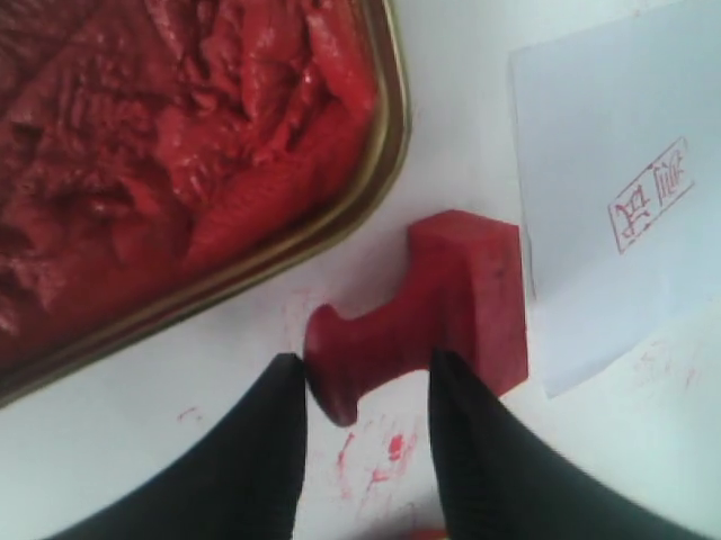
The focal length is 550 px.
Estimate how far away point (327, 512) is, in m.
0.145
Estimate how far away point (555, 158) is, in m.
0.153
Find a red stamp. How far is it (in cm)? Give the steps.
Pixel: (462, 293)
Edges: (305, 336), (523, 293)
Span in the image = √((523 - 305)² + (336 - 293)²) = 222 px
Real span ≈ 5.1 cm
Depth = focal length × real span / span in the image = 550 × 5.1 / 222 = 12.6 cm
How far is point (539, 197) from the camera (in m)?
0.154
